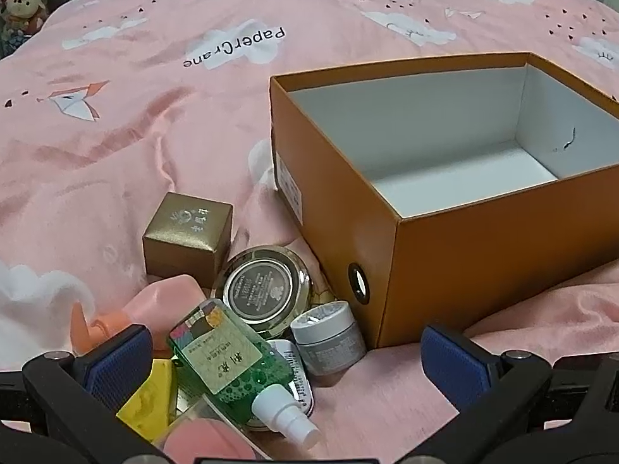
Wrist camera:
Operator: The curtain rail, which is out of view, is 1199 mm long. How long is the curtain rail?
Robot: The curtain rail is 1199 mm long.
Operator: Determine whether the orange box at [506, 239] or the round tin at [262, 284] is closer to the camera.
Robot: the orange box
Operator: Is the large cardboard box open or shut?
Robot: The large box is open at the top.
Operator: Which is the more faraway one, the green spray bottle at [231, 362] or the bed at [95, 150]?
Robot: the bed
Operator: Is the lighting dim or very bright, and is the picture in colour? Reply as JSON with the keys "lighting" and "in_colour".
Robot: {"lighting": "dim", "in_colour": true}
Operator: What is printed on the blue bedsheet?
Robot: The sheet is pink, with clouds and paper cranes.
